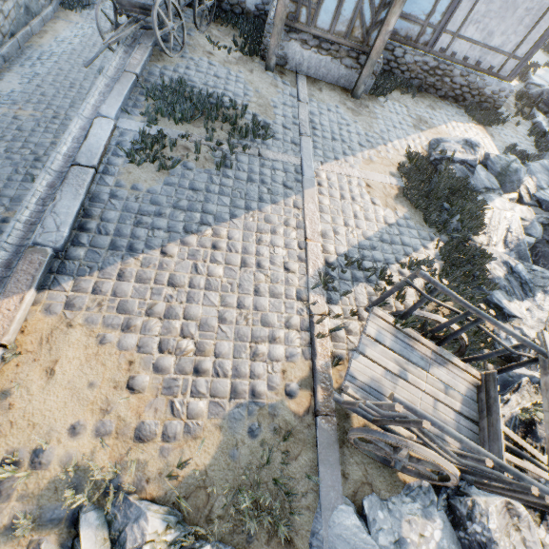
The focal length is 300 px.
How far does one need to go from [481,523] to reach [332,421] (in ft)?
6.23

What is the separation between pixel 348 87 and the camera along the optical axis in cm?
891

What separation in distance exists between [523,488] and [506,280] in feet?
15.2

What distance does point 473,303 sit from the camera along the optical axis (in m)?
5.67

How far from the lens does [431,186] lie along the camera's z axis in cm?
698

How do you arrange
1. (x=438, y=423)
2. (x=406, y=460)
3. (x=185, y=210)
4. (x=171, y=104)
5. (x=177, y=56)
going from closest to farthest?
(x=438, y=423), (x=406, y=460), (x=185, y=210), (x=171, y=104), (x=177, y=56)

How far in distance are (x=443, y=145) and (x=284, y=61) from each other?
5.04 m

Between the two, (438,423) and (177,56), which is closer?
(438,423)

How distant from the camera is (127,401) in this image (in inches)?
147

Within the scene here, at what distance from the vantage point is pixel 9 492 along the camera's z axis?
3.15 metres

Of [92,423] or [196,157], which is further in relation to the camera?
[196,157]

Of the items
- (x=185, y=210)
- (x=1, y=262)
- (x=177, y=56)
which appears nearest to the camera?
(x=1, y=262)

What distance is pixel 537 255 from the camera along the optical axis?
7881mm

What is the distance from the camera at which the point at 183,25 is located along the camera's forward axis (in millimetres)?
7510

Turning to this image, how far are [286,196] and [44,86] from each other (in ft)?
27.4

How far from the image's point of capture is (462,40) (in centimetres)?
890

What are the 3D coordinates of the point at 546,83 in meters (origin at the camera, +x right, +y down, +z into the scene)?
(11.56, -8.13, 12.35)

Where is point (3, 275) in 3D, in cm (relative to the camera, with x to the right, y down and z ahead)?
(-356, 0, 410)

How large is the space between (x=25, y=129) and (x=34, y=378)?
6.67m

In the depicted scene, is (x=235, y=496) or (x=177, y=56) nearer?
(x=235, y=496)

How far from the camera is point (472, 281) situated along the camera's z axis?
5.81 m

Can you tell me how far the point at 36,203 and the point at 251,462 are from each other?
482 cm

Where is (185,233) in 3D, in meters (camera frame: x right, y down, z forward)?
(-1.48, -0.69, 5.08)
